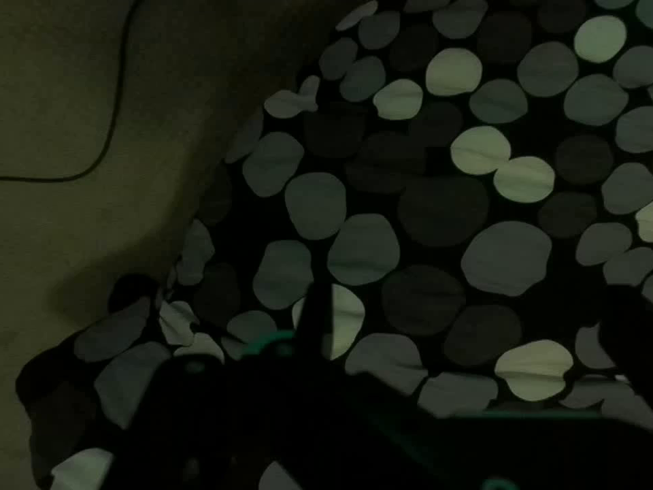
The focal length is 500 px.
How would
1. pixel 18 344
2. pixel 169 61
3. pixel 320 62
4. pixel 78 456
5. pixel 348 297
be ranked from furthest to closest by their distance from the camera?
1. pixel 18 344
2. pixel 169 61
3. pixel 78 456
4. pixel 320 62
5. pixel 348 297

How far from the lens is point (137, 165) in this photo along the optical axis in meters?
1.147

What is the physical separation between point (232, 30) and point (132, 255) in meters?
0.563

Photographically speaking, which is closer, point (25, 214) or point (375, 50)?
point (375, 50)

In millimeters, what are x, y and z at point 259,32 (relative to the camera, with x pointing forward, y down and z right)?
(1068, -447, -139)

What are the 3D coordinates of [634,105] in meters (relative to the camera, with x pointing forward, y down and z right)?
(0.433, -0.128, 0.281)

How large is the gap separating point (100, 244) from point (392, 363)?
36.37 inches

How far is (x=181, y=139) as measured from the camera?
1.134 m

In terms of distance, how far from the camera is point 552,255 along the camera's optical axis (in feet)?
1.542

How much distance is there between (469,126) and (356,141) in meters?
0.116

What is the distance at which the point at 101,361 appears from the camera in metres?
0.702

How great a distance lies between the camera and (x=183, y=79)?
42.84 inches

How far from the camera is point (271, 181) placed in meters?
0.567

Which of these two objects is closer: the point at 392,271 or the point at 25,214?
the point at 392,271

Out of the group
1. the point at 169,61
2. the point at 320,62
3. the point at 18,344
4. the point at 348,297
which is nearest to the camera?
the point at 348,297

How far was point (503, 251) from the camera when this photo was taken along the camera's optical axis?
0.470 m

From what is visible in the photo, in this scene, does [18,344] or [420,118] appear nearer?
[420,118]

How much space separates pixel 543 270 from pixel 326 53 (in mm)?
328

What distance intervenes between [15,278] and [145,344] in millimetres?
712

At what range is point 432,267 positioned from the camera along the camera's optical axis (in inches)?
18.94

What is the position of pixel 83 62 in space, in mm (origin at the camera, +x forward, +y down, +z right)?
(1056, -368, -486)

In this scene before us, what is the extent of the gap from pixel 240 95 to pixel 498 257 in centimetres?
80.4

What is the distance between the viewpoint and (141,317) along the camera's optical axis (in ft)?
2.398
